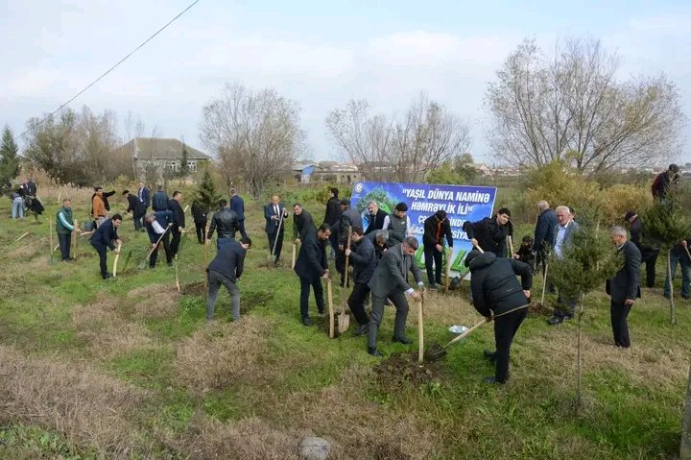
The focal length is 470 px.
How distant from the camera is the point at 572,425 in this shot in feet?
15.9

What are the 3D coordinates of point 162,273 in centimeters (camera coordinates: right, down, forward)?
(-449, 106, 1146)

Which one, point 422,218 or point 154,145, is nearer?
point 422,218

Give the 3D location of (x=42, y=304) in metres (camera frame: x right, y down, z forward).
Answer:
(-5.97, 1.48, 9.21)

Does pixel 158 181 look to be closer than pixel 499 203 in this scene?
No

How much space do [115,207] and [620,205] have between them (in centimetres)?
2404

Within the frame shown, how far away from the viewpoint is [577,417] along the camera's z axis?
496 cm

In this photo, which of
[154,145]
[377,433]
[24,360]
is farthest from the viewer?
[154,145]

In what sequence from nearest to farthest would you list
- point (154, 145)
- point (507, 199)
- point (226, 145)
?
point (507, 199)
point (226, 145)
point (154, 145)

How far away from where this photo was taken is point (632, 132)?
19219 mm

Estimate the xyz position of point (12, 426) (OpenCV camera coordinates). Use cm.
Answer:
(-286, 169, 402)

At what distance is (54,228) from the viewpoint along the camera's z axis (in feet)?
60.1

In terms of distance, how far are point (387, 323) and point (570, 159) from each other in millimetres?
15193

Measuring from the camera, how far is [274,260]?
41.6 feet

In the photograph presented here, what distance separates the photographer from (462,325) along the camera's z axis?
7523 mm

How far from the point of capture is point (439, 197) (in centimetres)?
1080

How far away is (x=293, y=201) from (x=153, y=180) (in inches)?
546

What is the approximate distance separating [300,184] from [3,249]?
2561 centimetres

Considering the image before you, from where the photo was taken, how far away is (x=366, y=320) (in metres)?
7.33

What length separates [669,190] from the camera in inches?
297

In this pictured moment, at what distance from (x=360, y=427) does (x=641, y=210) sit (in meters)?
6.10

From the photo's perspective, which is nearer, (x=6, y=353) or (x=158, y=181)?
(x=6, y=353)

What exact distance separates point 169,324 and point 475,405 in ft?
17.7
